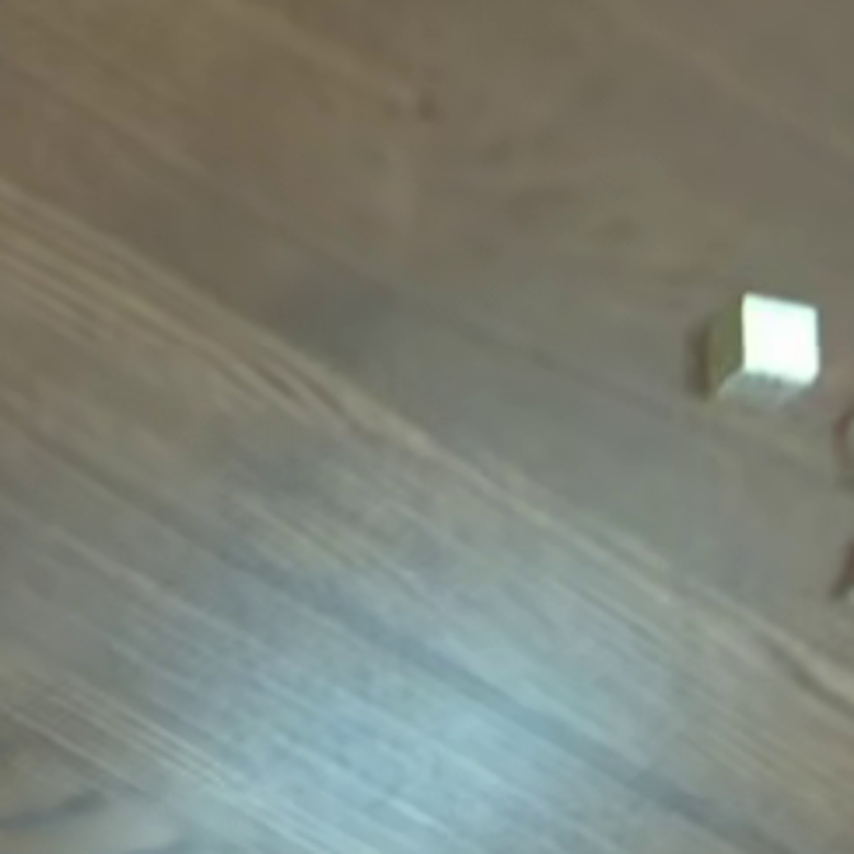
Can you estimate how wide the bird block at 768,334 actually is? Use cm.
3.9 centimetres
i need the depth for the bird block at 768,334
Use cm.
41.9 centimetres
